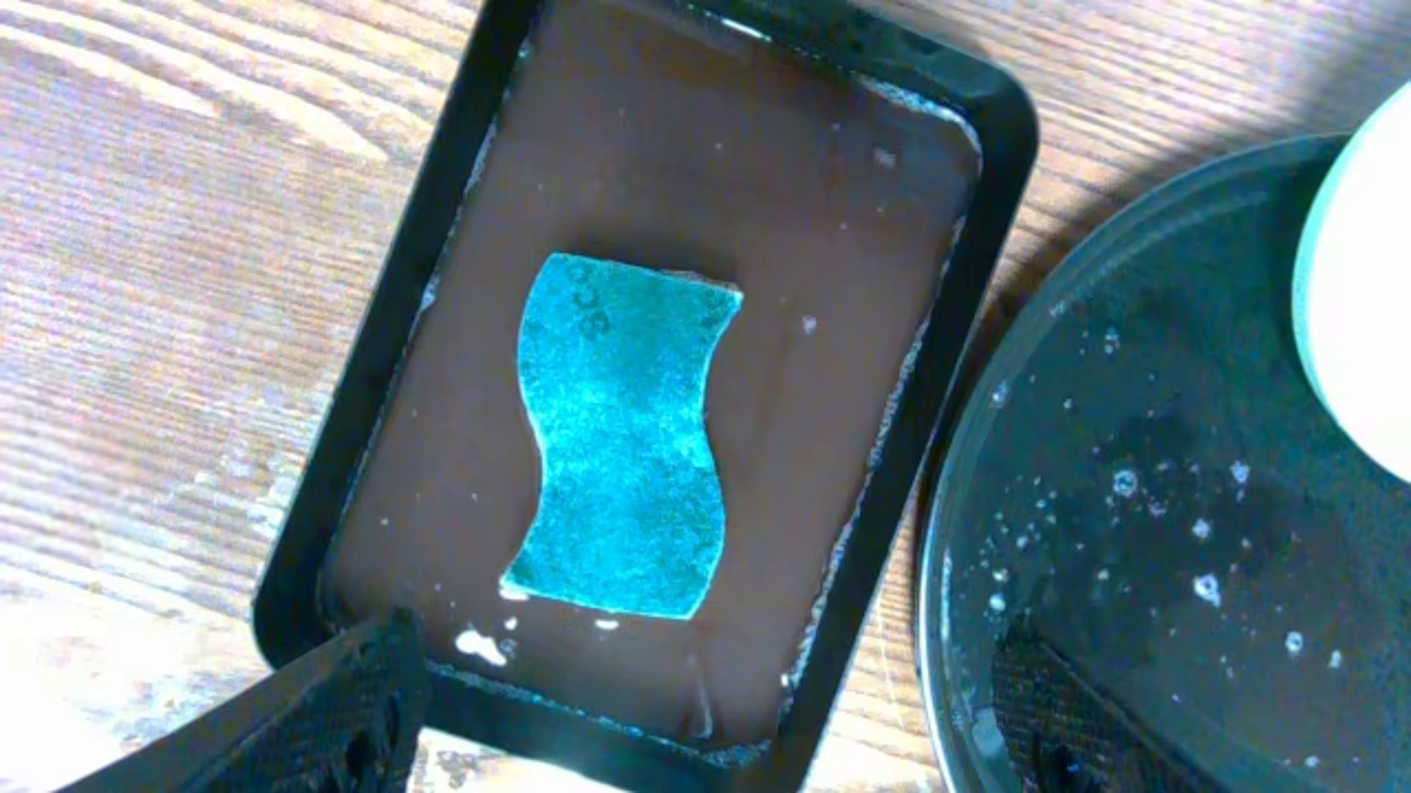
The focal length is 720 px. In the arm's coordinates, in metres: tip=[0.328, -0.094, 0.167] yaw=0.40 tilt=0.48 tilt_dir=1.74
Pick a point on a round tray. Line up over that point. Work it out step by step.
Round tray: at (1167, 485)
Spot straight below the gripper: (655, 493)
Offset right in the picture ≈ 0.204 m
Offset up in the picture ≈ 0.002 m
Picture right, in the arm's axes = (cos(yaw), sin(yaw)) = (cos(0.40), sin(0.40)) = (0.921, 0.389)
Picture up, in the arm's axes = (-sin(yaw), cos(yaw)) = (-0.389, 0.921)
Move = offset right × picture right + offset up × picture up = 0.204 × (0.921, 0.389) + 0.002 × (-0.389, 0.921) = (0.187, 0.081) m
New position = tip + move = (0.328, -0.094) + (0.187, 0.081) = (0.515, -0.013) m
Distance to move = √(0.187² + 0.081²) = 0.204 m
Lined up to begin with (within 0.02 m)? 0.204 ≥ 0.02, so no
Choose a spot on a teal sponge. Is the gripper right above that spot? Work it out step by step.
Teal sponge: at (629, 441)
Spot straight below the gripper: (655, 493)
Offset right in the picture ≈ -0.010 m
Offset up in the picture ≈ 0.020 m
Picture right, in the arm's axes = (cos(yaw), sin(yaw)) = (cos(0.40), sin(0.40)) = (0.921, 0.389)
Picture up, in the arm's axes = (-sin(yaw), cos(yaw)) = (-0.389, 0.921)
Move = offset right × picture right + offset up × picture up = -0.010 × (0.921, 0.389) + 0.020 × (-0.389, 0.921) = (-0.017, 0.015) m
New position = tip + move = (0.328, -0.094) + (-0.017, 0.015) = (0.311, -0.079) m
Distance to move = √((-0.017)² + 0.015²) = 0.023 m
Lined up (within 0.02 m)? 0.023 ≥ 0.02, so no
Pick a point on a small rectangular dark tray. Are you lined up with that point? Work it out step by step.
Small rectangular dark tray: at (885, 263)
Spot straight below the gripper: (655, 493)
Offset right in the picture ≈ 0.085 m
Offset up in the picture ≈ 0.087 m
Picture right, in the arm's axes = (cos(yaw), sin(yaw)) = (cos(0.40), sin(0.40)) = (0.921, 0.389)
Picture up, in the arm's axes = (-sin(yaw), cos(yaw)) = (-0.389, 0.921)
Move = offset right × picture right + offset up × picture up = 0.085 × (0.921, 0.389) + 0.087 × (-0.389, 0.921) = (0.044, 0.113) m
New position = tip + move = (0.328, -0.094) + (0.044, 0.113) = (0.372, 0.019) m
Distance to move = √(0.044² + 0.113²) = 0.121 m
Lined up (within 0.02 m)? 0.121 ≥ 0.02, so no
